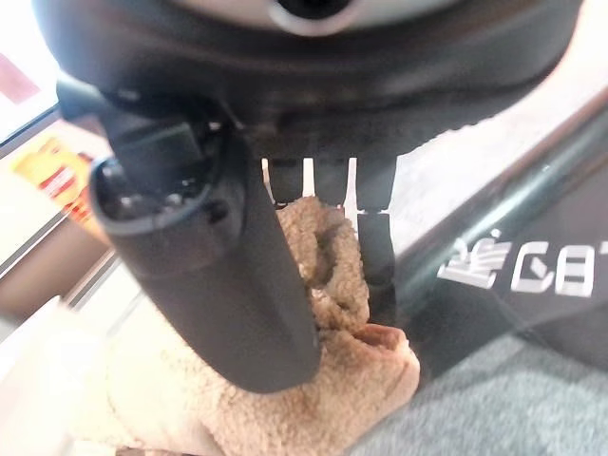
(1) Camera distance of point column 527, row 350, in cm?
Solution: 10.5
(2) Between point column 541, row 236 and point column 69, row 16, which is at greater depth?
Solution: point column 541, row 236
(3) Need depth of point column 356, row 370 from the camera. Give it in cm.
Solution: 8.8
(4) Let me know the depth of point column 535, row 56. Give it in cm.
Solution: 4.5
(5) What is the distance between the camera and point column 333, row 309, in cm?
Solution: 8.9
